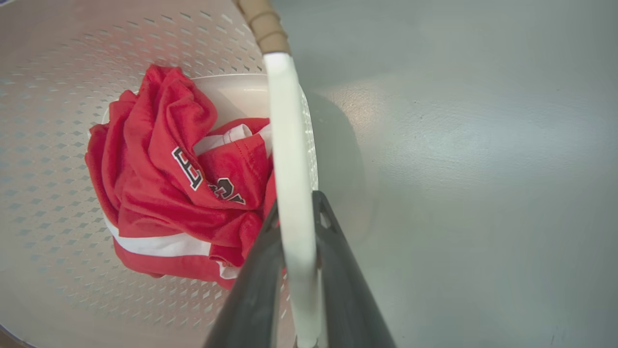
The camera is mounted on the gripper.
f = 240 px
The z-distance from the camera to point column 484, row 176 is 0.183 m.
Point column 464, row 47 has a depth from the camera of 0.174 m.
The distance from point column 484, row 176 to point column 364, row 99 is 0.113 m.
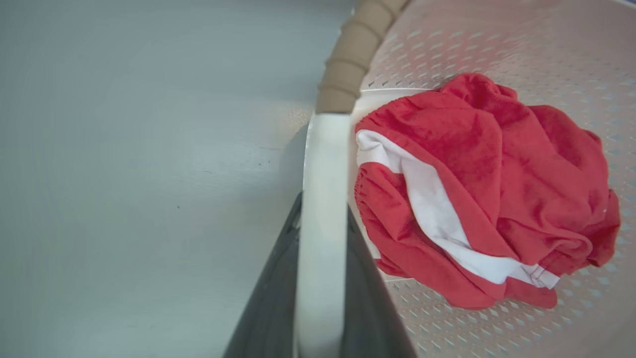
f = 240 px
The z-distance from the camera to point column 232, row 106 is 0.205 m.
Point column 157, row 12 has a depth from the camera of 0.186 m.
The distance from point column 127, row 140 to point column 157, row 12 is 0.107 m.
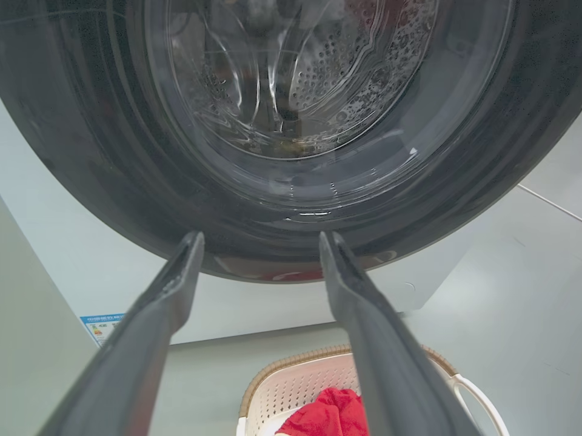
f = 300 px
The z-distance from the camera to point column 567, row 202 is 1.294 m.
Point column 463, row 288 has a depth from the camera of 0.790 m.
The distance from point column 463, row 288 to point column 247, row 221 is 0.702 m.
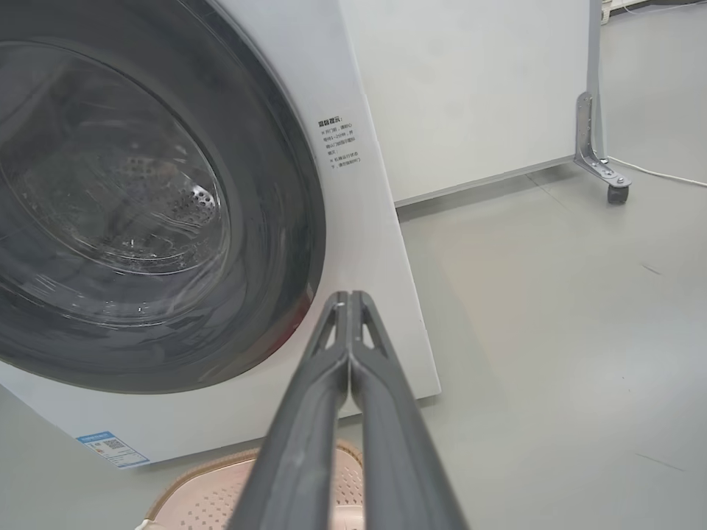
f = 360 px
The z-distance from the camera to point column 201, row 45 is 0.298 m.
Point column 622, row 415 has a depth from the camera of 0.489 m.
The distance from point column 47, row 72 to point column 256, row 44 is 0.190 m.
